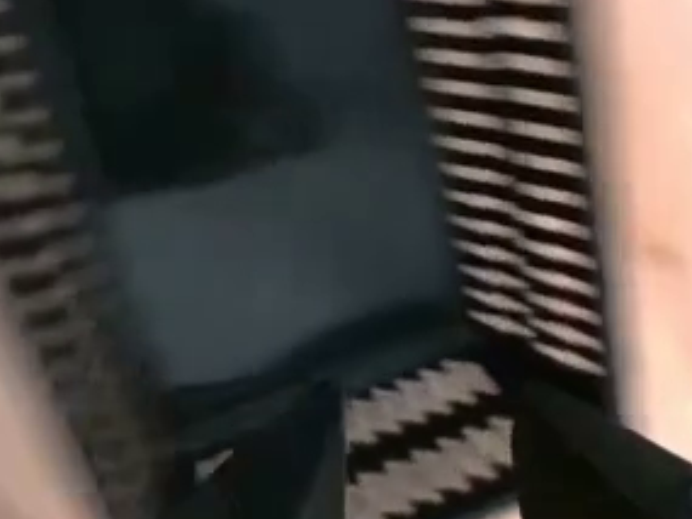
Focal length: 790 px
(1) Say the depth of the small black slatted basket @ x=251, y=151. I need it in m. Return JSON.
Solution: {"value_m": 0.182}
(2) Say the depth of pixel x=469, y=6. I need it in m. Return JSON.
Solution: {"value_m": 0.170}
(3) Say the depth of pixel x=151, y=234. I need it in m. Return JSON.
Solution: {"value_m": 0.181}
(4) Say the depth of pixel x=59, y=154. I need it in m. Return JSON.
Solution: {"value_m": 0.167}
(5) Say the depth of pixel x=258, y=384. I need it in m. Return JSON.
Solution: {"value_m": 0.200}
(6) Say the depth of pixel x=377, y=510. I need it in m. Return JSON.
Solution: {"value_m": 0.177}
